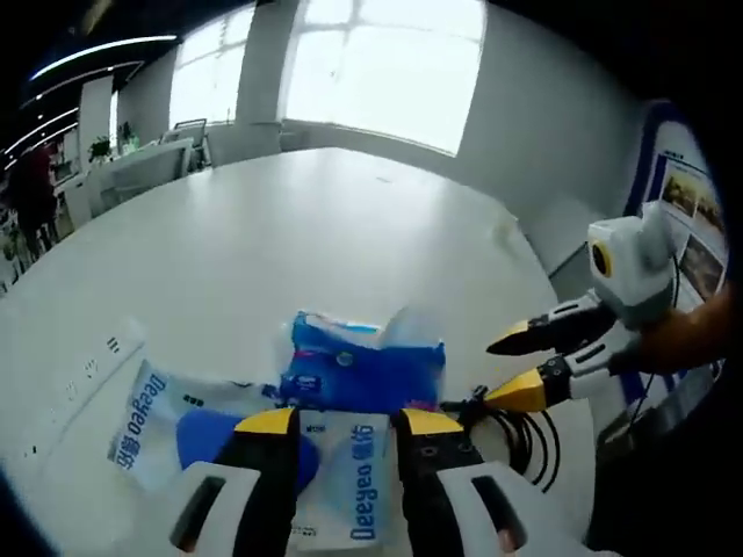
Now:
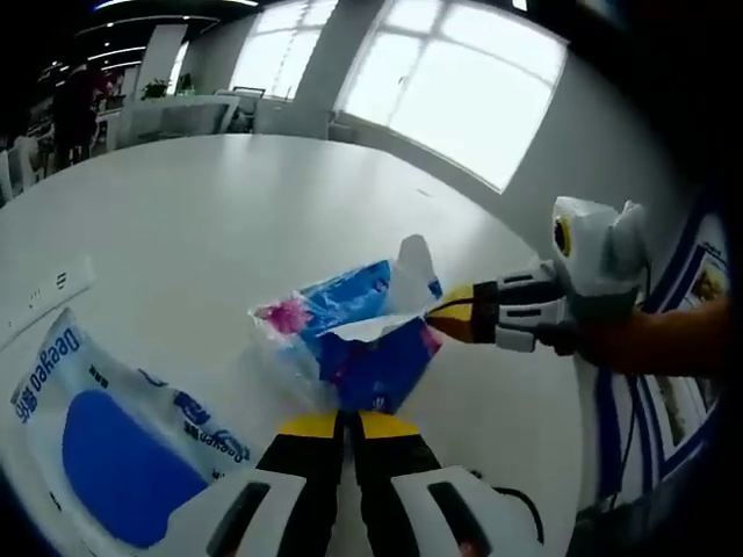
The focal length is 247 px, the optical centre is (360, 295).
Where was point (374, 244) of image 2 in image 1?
[355, 239]
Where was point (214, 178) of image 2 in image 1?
[198, 219]
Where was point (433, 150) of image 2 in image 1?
[380, 132]
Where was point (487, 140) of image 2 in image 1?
[429, 111]
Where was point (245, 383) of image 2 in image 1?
hidden
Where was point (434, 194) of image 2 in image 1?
[393, 177]
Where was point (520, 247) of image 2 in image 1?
[487, 204]
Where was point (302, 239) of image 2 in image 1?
[297, 252]
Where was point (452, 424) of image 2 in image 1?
[456, 359]
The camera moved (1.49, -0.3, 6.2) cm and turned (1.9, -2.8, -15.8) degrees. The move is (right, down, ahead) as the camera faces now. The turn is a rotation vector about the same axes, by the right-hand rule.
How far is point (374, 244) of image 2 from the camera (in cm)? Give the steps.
Match in image 1: (355, 239)
Lens distortion: small
With the camera's turn undone = (355, 239) rotated by (-1.9, 2.8, 15.8) degrees = (381, 250)
Parallax in x = 381 - 374 = 7 px, too small to triangulate
Depth by eye ≈ 34.1 cm
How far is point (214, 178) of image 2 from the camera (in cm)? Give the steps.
Match in image 1: (198, 219)
Lens distortion: too large to triangulate
Depth by eye ≈ 34.4 cm
